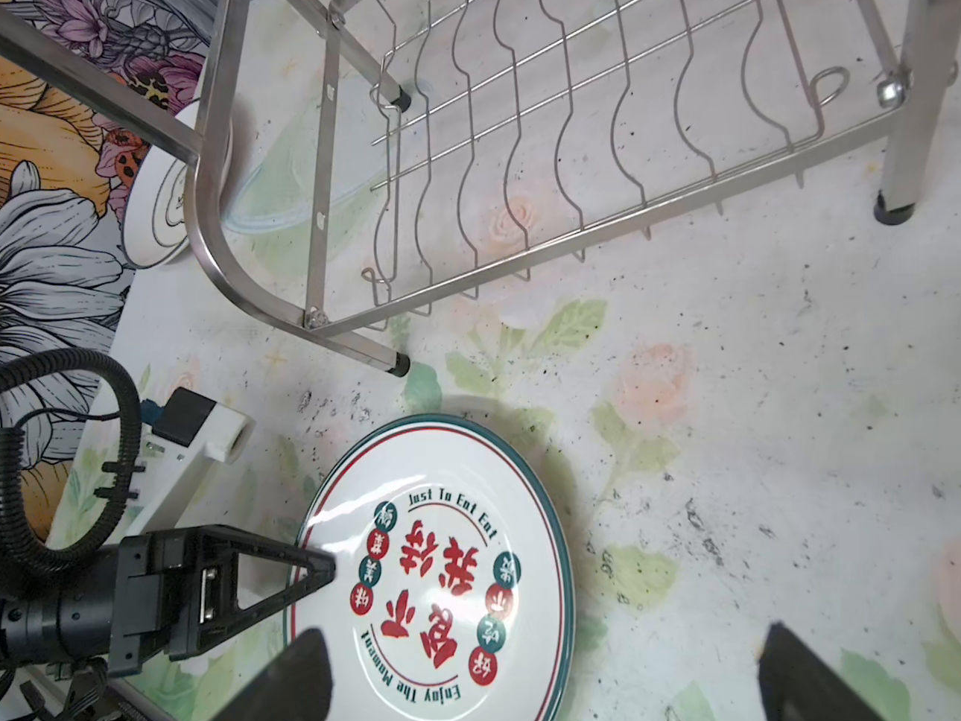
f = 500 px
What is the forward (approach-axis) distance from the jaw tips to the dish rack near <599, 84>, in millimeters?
Still 319 millimeters.
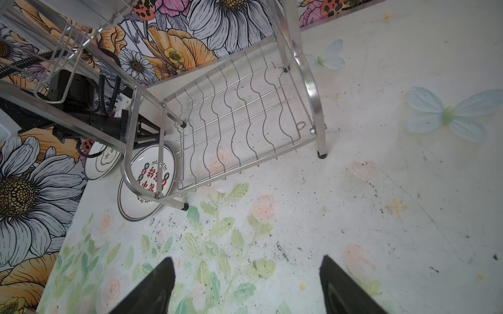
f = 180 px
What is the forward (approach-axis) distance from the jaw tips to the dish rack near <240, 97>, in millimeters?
Still 407 millimeters.
